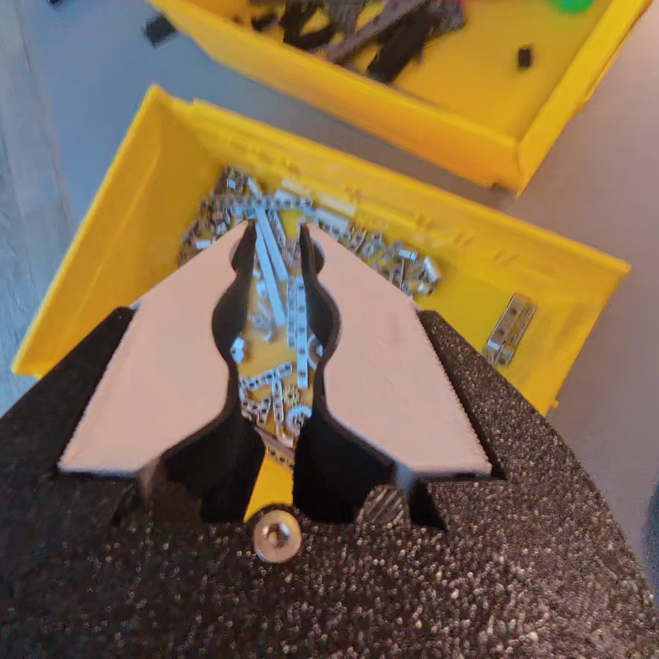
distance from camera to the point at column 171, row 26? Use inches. about 13.6 inches
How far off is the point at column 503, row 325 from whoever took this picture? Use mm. about 290 millimeters
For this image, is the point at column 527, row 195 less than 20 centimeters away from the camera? no
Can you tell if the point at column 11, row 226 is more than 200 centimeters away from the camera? no
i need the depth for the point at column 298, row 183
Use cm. about 28.2 centimeters
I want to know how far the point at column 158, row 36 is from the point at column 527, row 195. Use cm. about 35.9 centimeters
